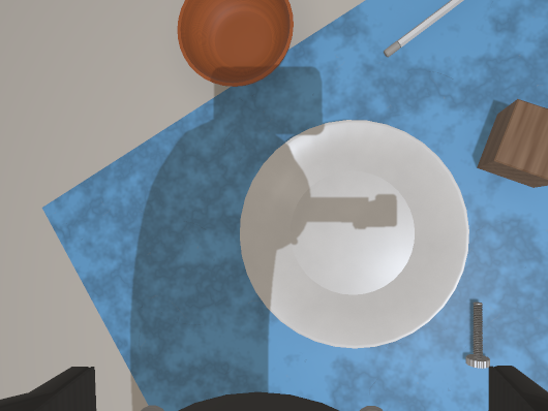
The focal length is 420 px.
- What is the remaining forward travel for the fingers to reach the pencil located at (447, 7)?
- 267 millimetres more.
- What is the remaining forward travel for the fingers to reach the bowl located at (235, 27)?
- 287 millimetres more.
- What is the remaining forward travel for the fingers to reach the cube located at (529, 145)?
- 211 millimetres more.
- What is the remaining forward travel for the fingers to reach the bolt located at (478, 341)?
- 240 millimetres more.
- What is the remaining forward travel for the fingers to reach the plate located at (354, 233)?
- 264 millimetres more.
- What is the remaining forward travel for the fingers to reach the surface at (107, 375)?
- 280 millimetres more.
